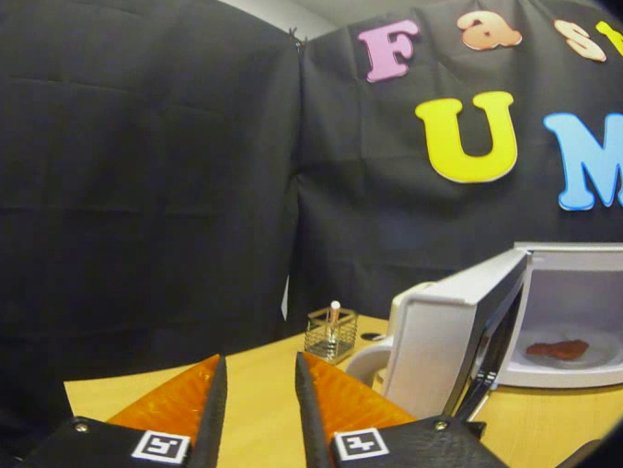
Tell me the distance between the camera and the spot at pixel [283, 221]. It's roughly 103.0 cm from the lens.
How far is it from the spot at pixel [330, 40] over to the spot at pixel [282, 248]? Estimated: 109.2 cm.
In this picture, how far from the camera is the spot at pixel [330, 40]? Its depth is about 110.8 cm.
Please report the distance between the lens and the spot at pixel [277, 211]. Looks like 101.5 cm.
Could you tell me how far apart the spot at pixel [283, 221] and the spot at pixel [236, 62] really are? Around 71.6 cm, point to point.
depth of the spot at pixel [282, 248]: Its depth is about 102.0 cm.
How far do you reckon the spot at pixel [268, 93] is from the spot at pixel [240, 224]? Roughly 59.4 cm in a straight line.
